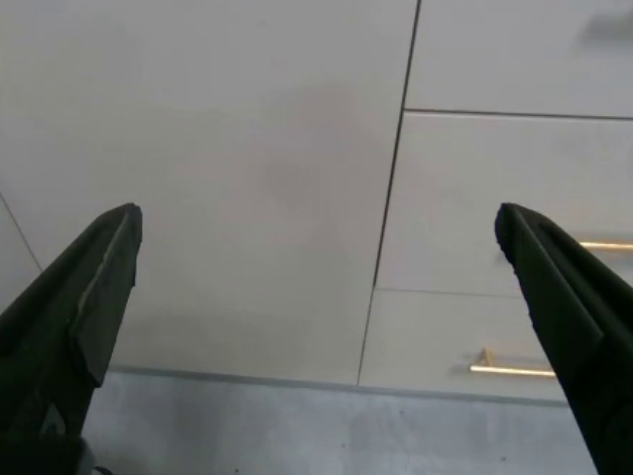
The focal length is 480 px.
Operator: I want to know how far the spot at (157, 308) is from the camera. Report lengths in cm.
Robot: 55.0
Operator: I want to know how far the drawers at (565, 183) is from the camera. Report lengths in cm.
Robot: 39.3
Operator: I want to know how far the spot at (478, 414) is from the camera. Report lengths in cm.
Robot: 73.2
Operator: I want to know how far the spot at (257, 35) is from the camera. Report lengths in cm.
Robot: 31.5
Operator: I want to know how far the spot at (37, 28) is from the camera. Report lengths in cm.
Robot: 31.7
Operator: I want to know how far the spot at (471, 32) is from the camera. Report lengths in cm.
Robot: 31.0
